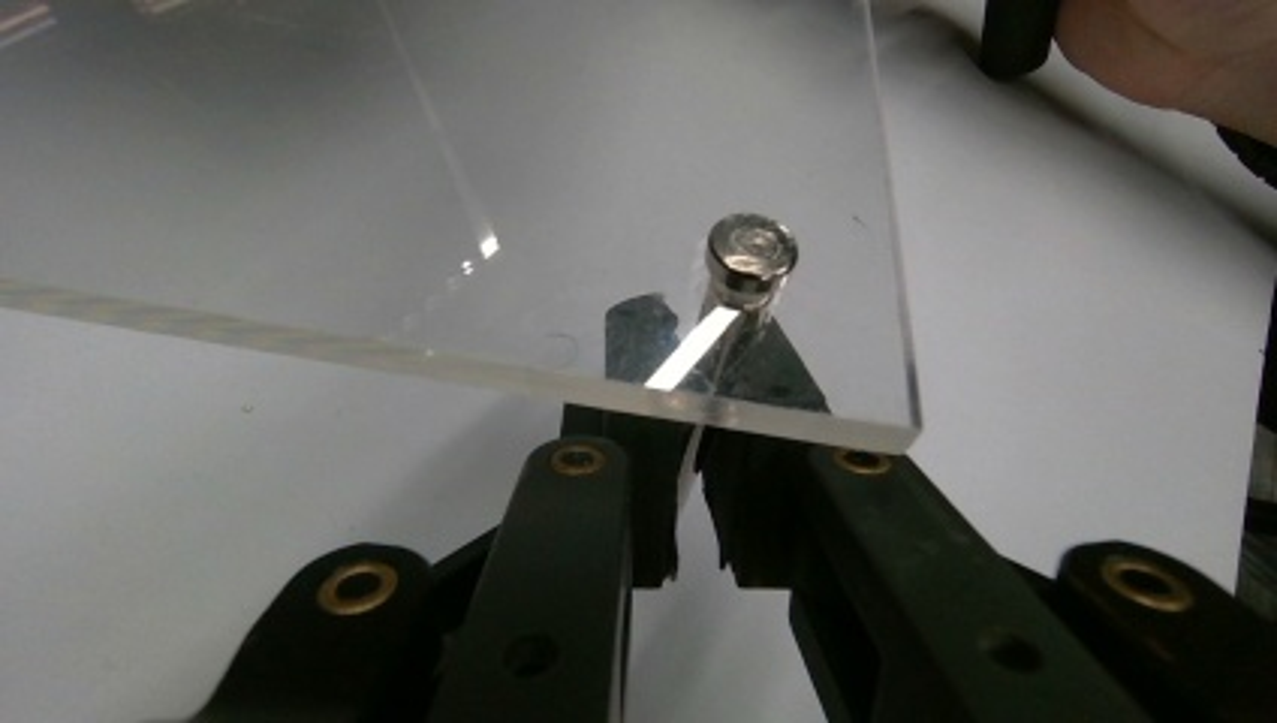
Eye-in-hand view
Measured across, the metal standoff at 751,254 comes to 1 cm.
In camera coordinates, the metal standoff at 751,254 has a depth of 9 cm.
